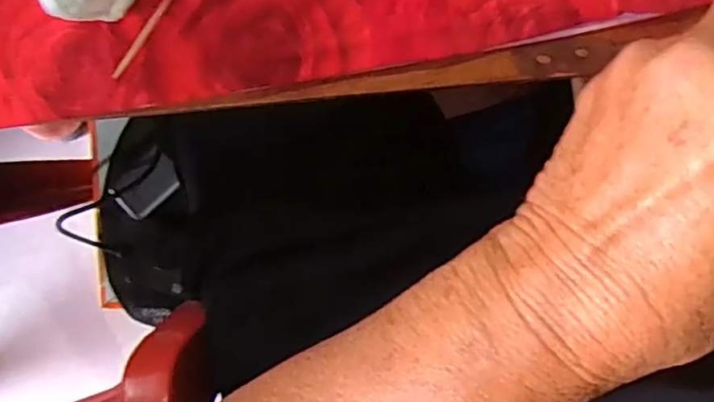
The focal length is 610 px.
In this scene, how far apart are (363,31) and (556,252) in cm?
14.9

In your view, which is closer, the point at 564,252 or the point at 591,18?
the point at 564,252

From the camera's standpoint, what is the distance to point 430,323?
183 millimetres

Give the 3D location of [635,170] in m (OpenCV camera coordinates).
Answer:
(0.072, -0.008, 0.156)

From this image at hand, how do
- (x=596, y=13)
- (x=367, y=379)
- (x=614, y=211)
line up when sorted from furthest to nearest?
1. (x=596, y=13)
2. (x=367, y=379)
3. (x=614, y=211)

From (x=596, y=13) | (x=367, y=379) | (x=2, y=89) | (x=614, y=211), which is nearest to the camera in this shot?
(x=614, y=211)

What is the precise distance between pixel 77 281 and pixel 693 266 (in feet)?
2.781

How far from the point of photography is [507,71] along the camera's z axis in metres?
0.272

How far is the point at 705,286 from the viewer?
0.152m

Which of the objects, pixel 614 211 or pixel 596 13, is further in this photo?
pixel 596 13

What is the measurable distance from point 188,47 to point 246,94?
34 mm

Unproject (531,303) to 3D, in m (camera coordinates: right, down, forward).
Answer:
(0.048, 0.028, 0.169)

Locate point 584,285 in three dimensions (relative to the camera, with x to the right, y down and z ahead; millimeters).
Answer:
(61, 23, 162)

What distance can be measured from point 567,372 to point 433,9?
17.0 centimetres

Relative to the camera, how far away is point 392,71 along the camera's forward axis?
284 millimetres

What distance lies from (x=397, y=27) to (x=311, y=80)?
4.6 centimetres

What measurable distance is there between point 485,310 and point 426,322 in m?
0.019

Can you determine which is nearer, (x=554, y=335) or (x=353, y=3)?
(x=554, y=335)

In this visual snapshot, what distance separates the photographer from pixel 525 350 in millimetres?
168

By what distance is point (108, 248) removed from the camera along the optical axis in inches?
26.38

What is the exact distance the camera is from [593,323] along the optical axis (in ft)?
0.529

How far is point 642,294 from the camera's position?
0.156m

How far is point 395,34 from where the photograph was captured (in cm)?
27.2
